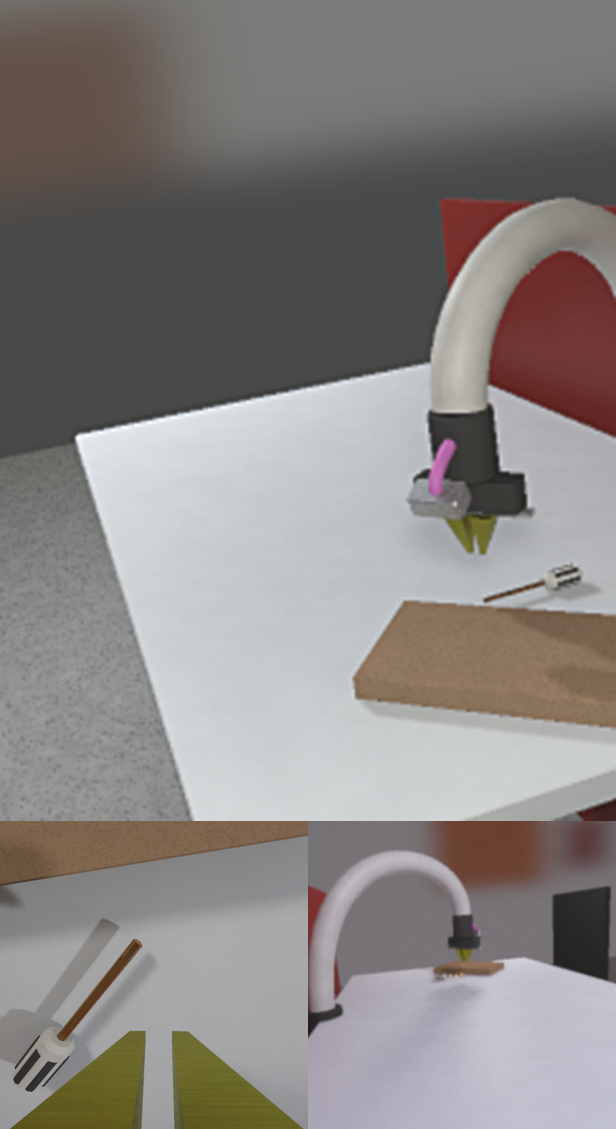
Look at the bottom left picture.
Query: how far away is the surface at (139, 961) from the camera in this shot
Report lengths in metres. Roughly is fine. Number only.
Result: 0.14
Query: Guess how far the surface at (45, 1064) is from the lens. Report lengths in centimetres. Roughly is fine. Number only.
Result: 15
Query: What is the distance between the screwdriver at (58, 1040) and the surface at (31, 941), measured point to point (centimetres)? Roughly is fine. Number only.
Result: 6
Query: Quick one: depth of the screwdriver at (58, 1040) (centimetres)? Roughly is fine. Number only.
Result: 15
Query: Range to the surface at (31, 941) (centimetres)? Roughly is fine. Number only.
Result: 14
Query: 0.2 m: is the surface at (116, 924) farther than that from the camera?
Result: No
